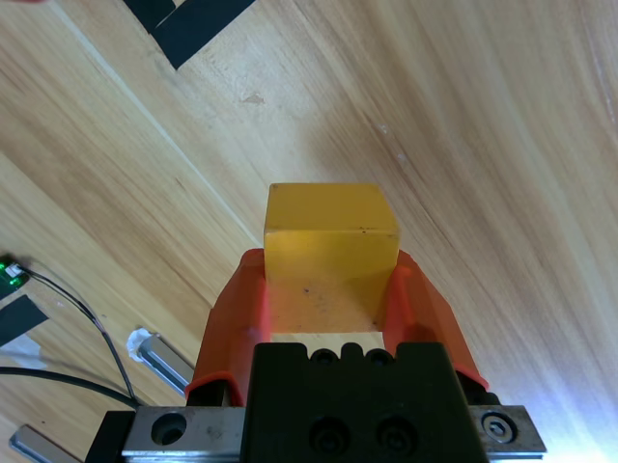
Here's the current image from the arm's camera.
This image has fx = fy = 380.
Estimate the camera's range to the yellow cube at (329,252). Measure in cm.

12.2 centimeters

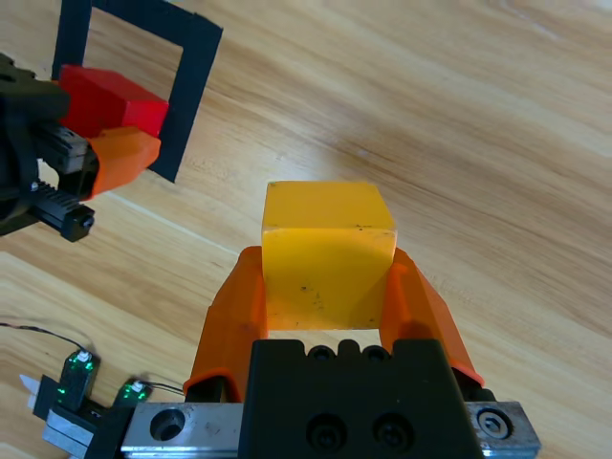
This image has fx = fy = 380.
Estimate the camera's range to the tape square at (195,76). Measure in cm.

22.9 centimeters

